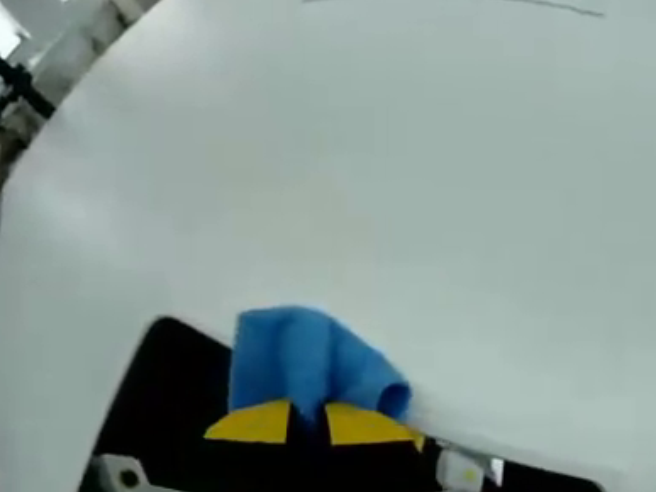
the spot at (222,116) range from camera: 9.8 inches
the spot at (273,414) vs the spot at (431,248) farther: The spot at (431,248)
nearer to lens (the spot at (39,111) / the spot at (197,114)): The spot at (197,114)
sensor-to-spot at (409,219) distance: 6.4 inches
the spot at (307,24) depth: 11.2 inches
